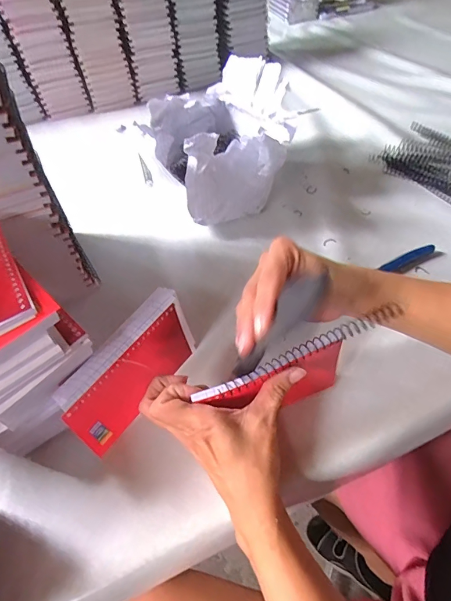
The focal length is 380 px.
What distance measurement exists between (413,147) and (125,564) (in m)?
0.627

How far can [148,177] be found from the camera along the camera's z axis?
59.5 cm

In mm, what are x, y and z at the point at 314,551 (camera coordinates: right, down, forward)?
(190, 536, 816)

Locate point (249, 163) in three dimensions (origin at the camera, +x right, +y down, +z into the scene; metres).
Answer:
(0.029, -0.169, 0.470)

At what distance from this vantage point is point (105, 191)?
2.140ft

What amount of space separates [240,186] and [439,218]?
266mm

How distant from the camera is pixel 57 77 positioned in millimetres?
710

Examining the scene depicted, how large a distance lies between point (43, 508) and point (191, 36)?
2.646ft

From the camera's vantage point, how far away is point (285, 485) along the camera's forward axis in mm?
331

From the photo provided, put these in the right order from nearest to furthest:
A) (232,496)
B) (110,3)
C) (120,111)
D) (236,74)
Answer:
(232,496), (236,74), (110,3), (120,111)

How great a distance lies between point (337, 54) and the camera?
0.859 meters

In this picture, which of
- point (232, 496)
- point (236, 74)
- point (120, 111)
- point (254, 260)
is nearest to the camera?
point (232, 496)

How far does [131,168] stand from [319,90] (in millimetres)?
393

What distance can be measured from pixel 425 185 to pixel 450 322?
0.309m

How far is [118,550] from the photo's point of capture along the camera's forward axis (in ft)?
0.977

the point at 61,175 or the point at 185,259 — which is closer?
the point at 185,259

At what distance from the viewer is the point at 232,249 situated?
1.648 feet

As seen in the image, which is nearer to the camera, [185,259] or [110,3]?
[185,259]

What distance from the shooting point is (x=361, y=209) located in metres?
0.530

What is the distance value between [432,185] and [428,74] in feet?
1.229

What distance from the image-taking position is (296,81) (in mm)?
758

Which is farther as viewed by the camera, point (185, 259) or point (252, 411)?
point (185, 259)

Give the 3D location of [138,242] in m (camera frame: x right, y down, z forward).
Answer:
(-0.118, -0.078, 0.519)
